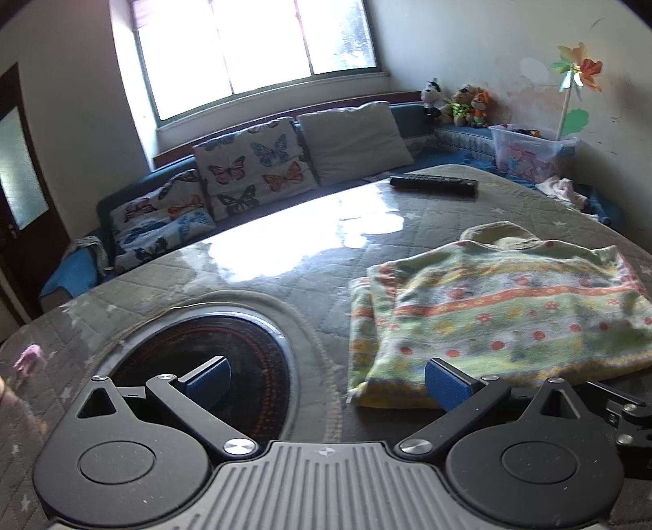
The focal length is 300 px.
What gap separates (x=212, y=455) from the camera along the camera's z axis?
0.06 meters

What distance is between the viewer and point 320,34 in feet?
6.52

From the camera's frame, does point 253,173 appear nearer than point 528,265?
No

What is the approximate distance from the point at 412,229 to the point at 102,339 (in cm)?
45.7

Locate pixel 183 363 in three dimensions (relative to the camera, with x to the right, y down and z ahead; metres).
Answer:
(-0.146, 0.077, 0.276)

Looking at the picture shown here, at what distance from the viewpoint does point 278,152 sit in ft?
5.17

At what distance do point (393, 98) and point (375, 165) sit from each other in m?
0.86

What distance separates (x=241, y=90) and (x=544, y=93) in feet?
7.37

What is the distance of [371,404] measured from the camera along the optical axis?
18.8 cm

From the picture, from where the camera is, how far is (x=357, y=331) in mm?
245

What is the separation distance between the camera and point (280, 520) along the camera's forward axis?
4.0 centimetres

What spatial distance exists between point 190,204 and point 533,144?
1.81 metres

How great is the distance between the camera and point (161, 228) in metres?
1.44

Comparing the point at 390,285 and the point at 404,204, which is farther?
the point at 404,204

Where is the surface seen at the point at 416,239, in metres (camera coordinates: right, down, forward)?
(0.112, -0.061, 0.371)

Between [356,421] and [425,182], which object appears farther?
[425,182]

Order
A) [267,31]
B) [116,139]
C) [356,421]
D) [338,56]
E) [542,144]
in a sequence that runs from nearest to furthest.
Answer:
1. [356,421]
2. [542,144]
3. [116,139]
4. [267,31]
5. [338,56]

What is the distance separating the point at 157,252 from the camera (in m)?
1.37

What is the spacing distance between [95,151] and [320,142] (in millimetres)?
1455

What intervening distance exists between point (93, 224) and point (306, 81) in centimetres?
203.6

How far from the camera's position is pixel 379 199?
1.630ft

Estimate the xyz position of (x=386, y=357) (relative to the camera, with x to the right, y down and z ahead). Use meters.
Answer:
(0.039, 0.047, 0.197)

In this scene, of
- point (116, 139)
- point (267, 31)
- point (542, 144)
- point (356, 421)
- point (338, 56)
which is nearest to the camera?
point (356, 421)
